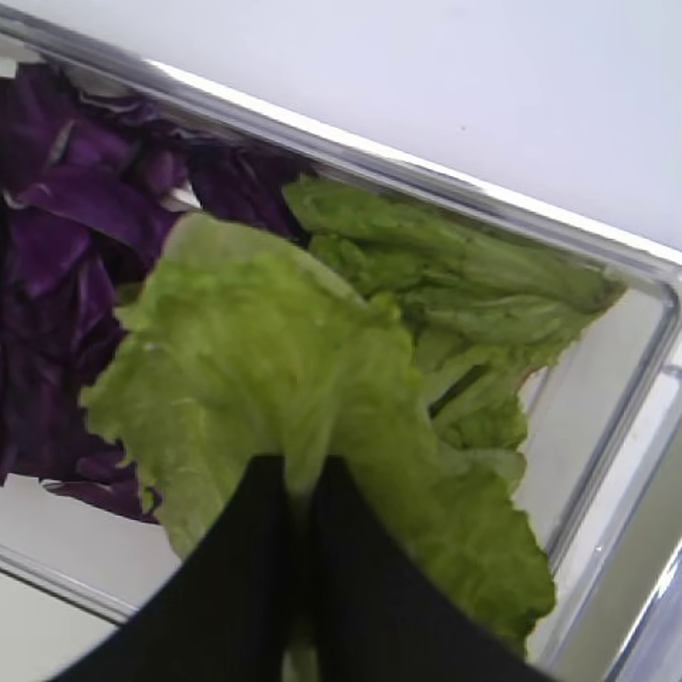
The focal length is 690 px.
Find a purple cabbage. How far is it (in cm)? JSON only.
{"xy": [58, 176], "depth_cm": 18.4}
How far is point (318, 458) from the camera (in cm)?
10.6
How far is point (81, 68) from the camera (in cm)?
18.0
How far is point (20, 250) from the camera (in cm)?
18.3
